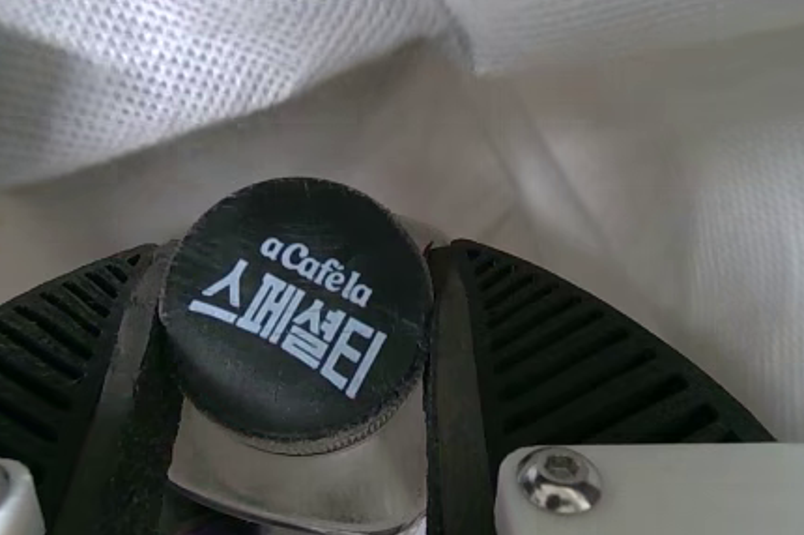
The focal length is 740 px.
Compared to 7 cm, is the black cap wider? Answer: no
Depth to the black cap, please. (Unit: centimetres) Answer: 9.8
